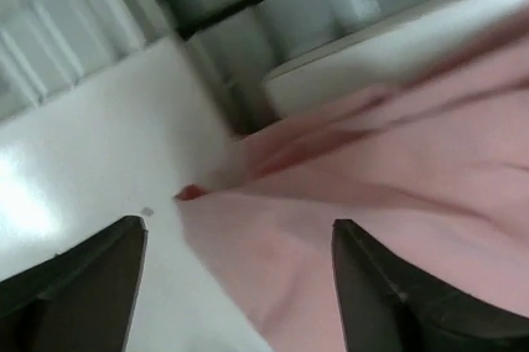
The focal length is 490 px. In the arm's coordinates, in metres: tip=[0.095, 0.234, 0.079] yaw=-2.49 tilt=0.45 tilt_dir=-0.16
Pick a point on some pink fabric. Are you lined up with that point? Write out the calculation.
Pink fabric: pixel (461, 133)
Where the gripper would land: (291, 136)
Error right in the picture ≈ 0.064 m
Error up in the picture ≈ 0.010 m
Picture right, in the arm's axes = (cos(yaw), sin(yaw)) = (cos(-2.49), sin(-2.49)) = (-0.795, -0.606)
Picture up, in the arm's axes = (-sin(yaw), cos(yaw)) = (0.606, -0.795)
Move = error right × picture right + error up × picture up = 0.064 × (-0.795, -0.606) + 0.010 × (0.606, -0.795) = (-0.045, -0.047) m
Goal = tip + move = (0.095, 0.234) + (-0.045, -0.047) = (0.050, 0.187) m
Length of the move = √((-0.045)² + (-0.047)²) = 0.065 m
Lined up (within 0.02 m)? 0.065 ≥ 0.02, so no
